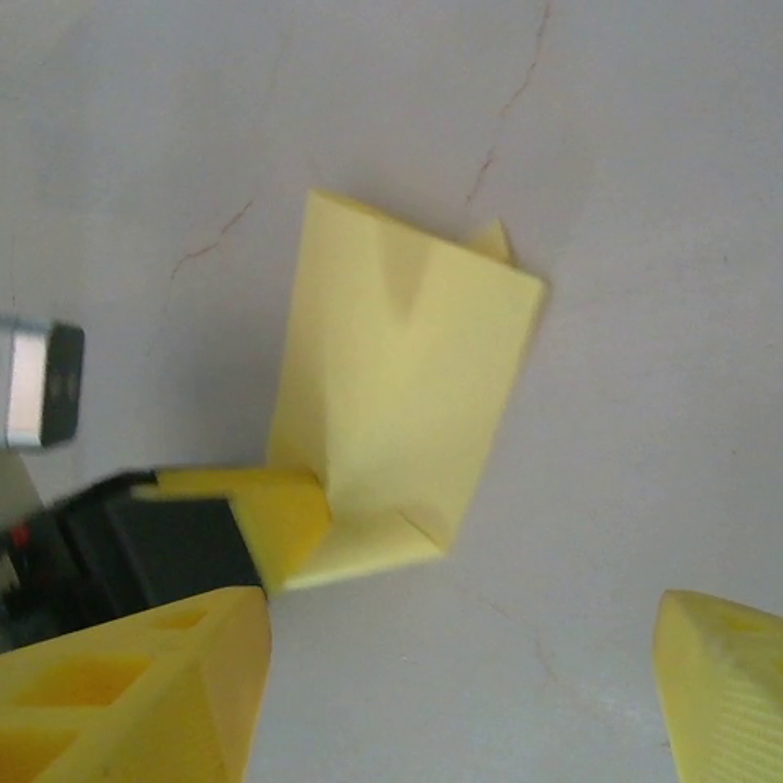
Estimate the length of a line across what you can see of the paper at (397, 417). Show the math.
True span ≈ 12.7 cm
Edges: (373, 572), (427, 235)
Apparent span = √((427 - 373)² + (572 - 235)²) = 341 px
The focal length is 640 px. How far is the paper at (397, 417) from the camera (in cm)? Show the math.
Depth = focal length × true span / apparent span = 640 × 12.7 / 341 = 23.8 cm
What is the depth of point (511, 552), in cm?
21.1
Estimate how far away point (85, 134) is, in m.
0.37
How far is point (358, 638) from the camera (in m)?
0.26
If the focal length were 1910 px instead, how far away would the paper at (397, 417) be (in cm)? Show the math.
Depth = focal length × true span / apparent span = 1910 × 12.7 / 341 = 71.1 cm
